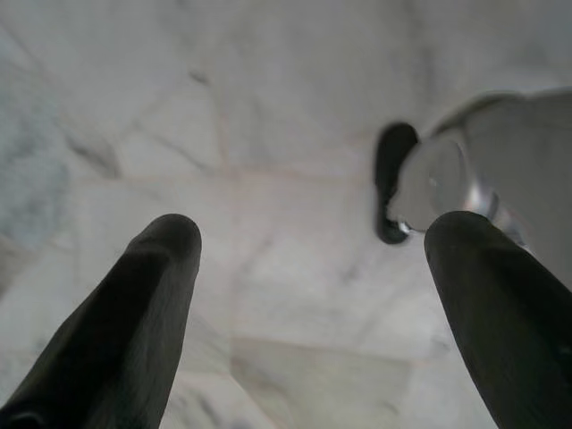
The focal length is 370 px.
pixel x=212, y=184 depth from viewpoint: 594 mm.
pixel x=490, y=259 depth from viewpoint: 76 mm.
pixel x=511, y=291 depth from viewpoint: 68 mm.
pixel x=203, y=166 depth from viewpoint: 590 mm.
pixel x=71, y=244 depth from viewpoint: 637 mm.
